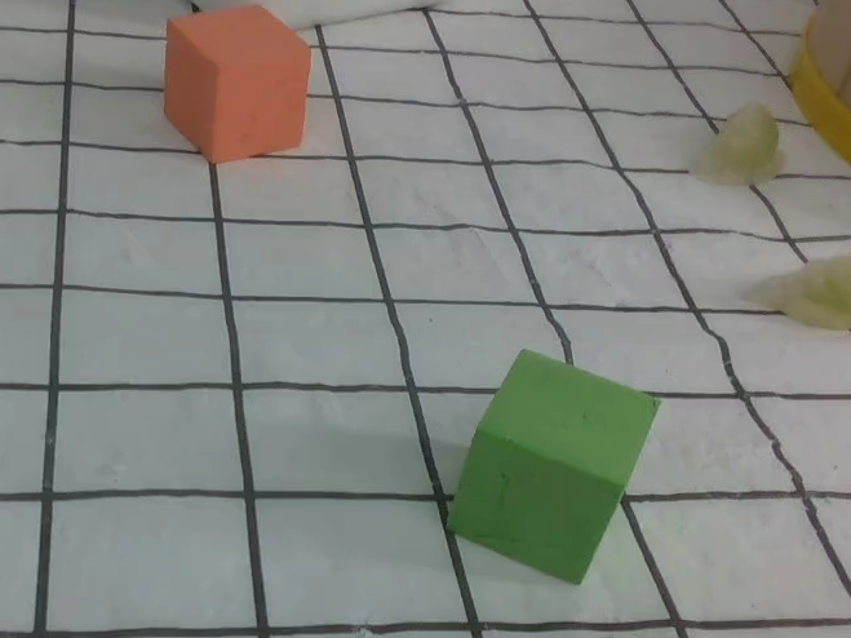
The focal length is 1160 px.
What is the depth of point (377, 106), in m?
0.443
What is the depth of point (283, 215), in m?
0.384
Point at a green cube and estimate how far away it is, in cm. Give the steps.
Pixel: (563, 430)
Opposite edges: (510, 557), (586, 374)
Size in pixels = sqrt((586 - 510)**2 + (557 - 374)**2) = 198 px
Real size ~ 4.8 cm
Distance = focal length * real size / size in pixels = 1160 * 4.8 / 198 = 28.1 cm
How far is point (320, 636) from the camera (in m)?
0.266
